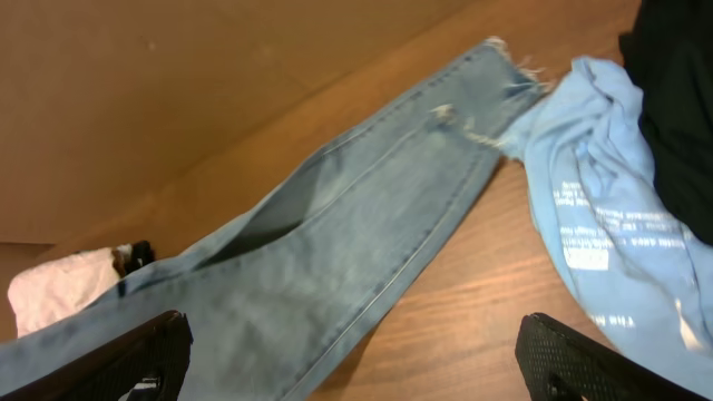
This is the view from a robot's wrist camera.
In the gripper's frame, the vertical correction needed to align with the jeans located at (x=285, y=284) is 25.9 centimeters down.
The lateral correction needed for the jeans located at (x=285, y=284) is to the left.
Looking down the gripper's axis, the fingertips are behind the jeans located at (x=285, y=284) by 35.2 centimeters.
